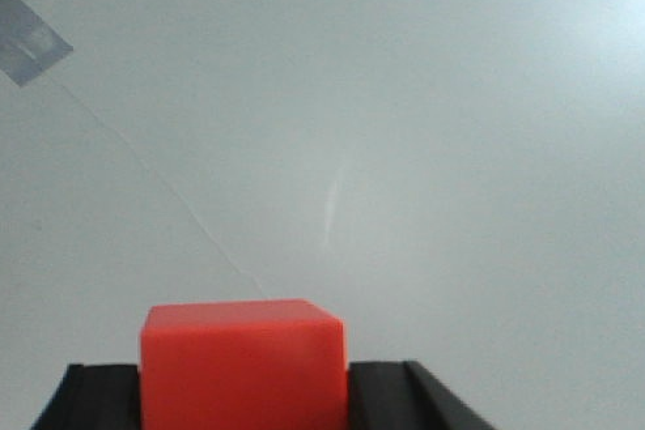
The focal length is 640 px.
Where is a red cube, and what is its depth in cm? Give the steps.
Location: (245, 383)
Edges: (142, 422), (346, 411)
Apparent size = √((346 − 142)² + (422 − 411)²) = 204 px
Actual size ≈ 3.1 cm
Depth = focal length × actual size ÷ apparent size = 640 × 3.1 ÷ 204 = 9.7 cm
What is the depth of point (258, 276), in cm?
106.5
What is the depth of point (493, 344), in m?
1.035
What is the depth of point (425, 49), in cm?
128.2
